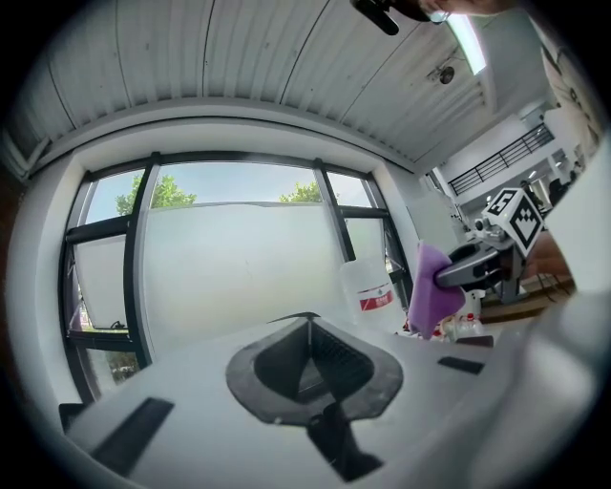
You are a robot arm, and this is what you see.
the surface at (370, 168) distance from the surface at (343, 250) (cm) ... 140
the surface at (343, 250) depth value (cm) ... 133
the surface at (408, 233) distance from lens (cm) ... 159
